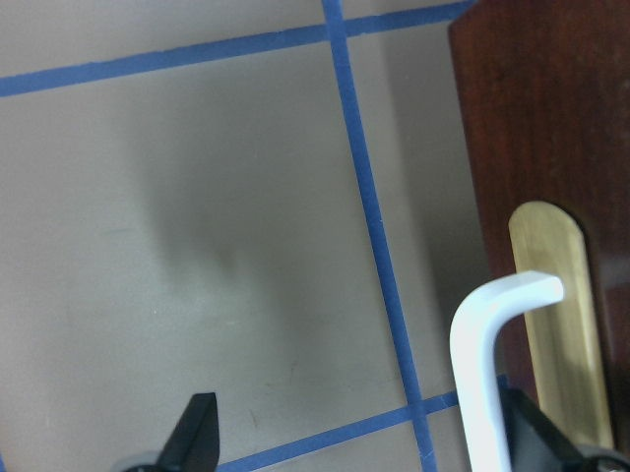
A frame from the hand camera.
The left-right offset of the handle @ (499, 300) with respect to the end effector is 4.4 centimeters to the right.
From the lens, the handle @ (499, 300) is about 14.1 centimeters away.
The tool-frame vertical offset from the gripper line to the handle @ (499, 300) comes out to 4.0 centimeters up.
